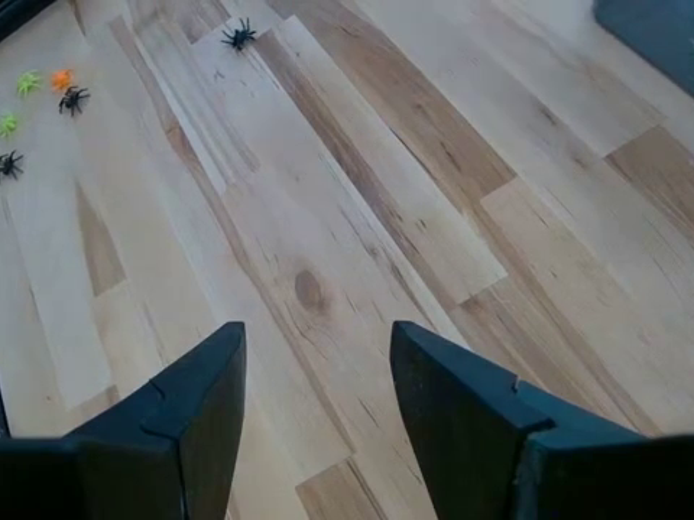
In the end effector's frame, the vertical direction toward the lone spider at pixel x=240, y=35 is up.
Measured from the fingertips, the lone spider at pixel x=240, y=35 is 375 millimeters away.
